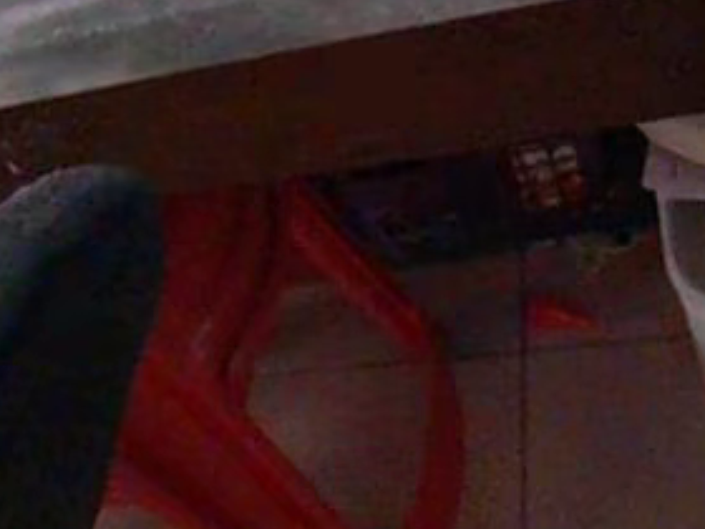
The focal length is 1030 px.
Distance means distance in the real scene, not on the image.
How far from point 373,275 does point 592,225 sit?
0.23m

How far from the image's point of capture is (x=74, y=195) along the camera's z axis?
8.8 cm

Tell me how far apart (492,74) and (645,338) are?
708mm

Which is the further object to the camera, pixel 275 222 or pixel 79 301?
pixel 275 222

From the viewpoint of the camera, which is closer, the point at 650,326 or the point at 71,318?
the point at 71,318

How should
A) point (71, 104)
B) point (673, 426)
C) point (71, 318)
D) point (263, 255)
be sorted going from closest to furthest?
point (71, 318) → point (71, 104) → point (263, 255) → point (673, 426)

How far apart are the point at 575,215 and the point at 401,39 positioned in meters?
0.74

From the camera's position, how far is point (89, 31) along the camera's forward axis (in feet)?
0.65

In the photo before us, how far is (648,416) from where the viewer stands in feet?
2.75

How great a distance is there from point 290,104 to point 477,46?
42mm

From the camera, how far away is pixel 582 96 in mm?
200

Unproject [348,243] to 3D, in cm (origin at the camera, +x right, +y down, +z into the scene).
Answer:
(0.0, -1.6, 76.3)

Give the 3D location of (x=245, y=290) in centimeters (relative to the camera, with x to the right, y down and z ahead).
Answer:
(-5.6, 1.4, 56.4)

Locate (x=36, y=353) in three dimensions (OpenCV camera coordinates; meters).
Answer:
(-0.022, 0.006, 0.073)

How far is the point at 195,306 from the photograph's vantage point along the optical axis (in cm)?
53.4

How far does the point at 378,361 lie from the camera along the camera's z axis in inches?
35.93

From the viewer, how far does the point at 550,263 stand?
35.85 inches

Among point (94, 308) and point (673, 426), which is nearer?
point (94, 308)

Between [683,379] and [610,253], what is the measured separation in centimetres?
12.9

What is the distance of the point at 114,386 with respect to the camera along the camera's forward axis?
89 millimetres

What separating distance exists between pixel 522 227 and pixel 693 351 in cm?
18.4

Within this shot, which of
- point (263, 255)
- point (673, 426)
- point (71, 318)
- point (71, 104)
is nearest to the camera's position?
point (71, 318)

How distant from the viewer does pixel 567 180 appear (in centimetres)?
86.9
